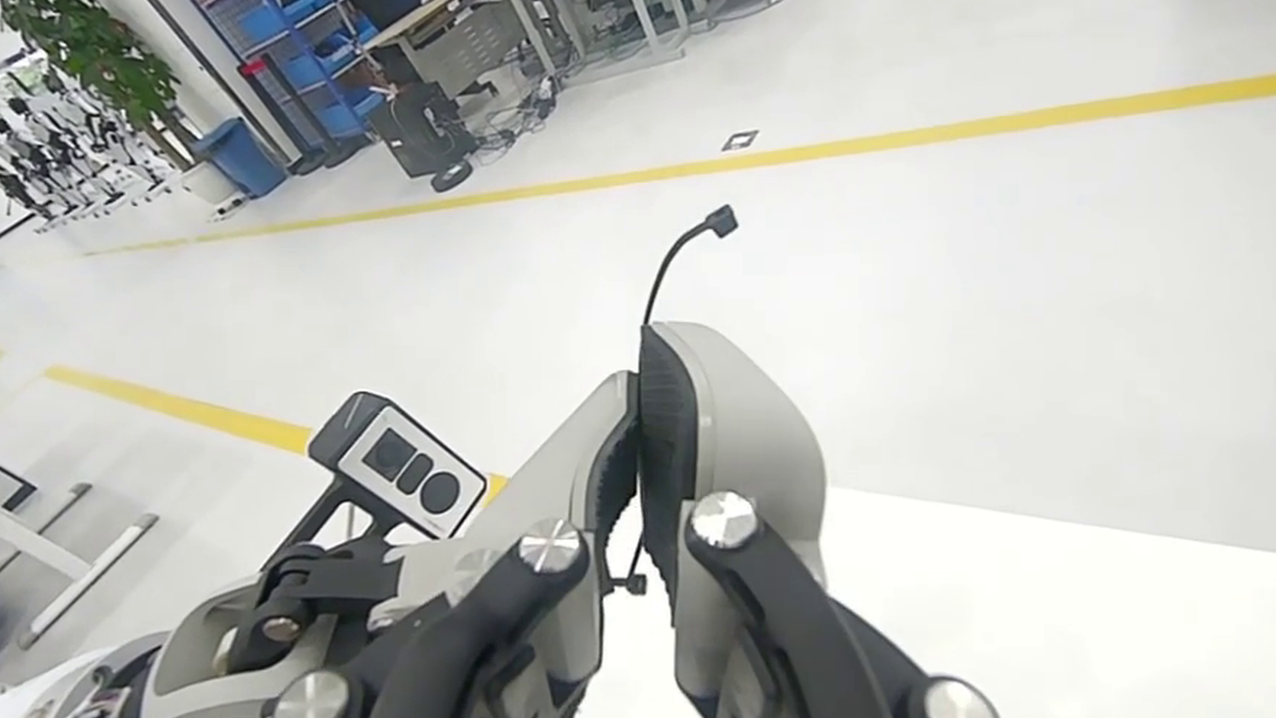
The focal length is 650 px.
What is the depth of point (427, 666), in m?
0.072
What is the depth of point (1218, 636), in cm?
34.0
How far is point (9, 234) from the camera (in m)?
5.988
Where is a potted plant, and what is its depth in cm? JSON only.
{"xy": [48, 7], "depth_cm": 411.6}
